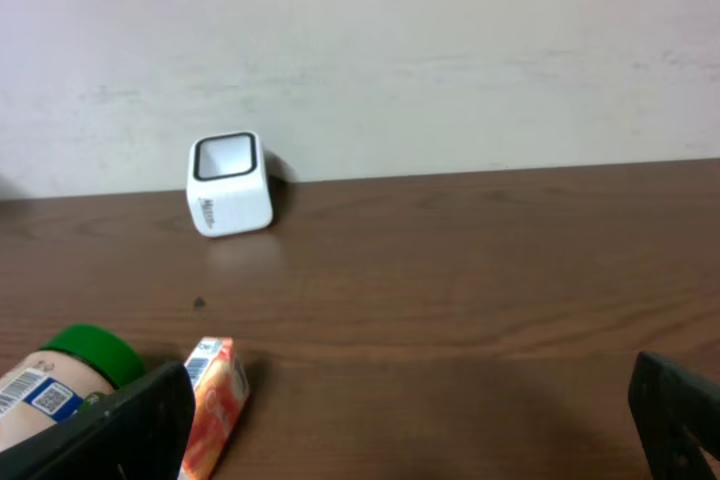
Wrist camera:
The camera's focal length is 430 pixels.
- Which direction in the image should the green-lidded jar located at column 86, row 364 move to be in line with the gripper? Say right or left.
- Right
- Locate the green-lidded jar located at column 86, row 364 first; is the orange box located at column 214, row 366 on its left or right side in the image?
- Right
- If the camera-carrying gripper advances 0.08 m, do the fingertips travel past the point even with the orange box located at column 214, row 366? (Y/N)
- N
